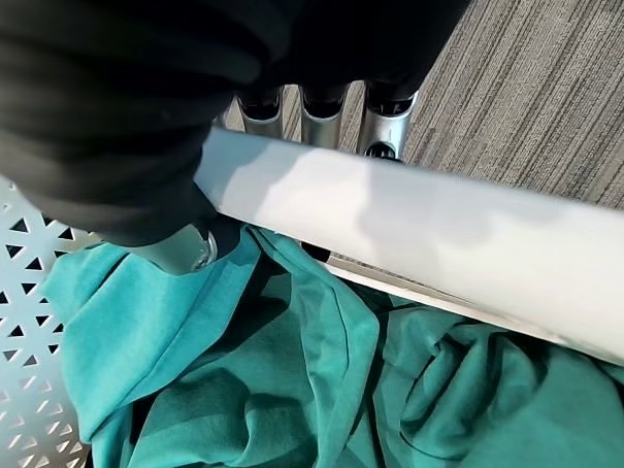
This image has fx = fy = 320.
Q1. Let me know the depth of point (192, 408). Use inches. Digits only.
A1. 4.5

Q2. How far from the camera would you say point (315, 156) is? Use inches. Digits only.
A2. 3.2

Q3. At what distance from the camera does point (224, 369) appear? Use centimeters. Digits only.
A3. 12.7

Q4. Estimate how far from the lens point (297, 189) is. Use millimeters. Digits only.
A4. 80

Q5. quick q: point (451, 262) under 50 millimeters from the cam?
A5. no

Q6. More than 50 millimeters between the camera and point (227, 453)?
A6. yes

